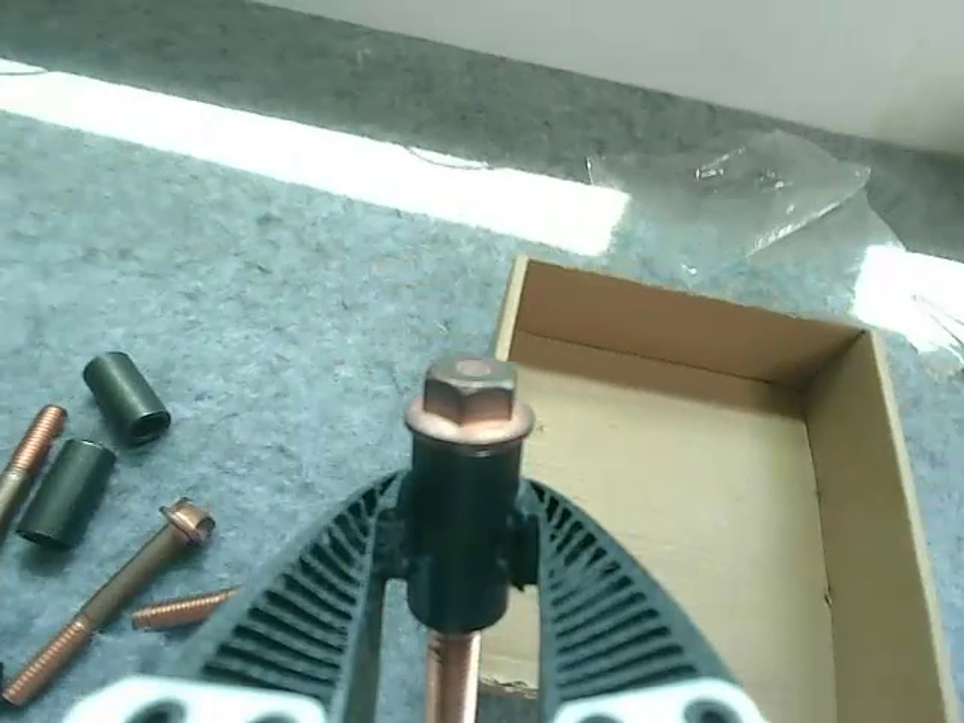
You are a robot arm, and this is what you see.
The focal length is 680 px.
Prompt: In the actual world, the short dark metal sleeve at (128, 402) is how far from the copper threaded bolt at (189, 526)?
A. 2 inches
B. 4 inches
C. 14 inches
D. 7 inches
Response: A

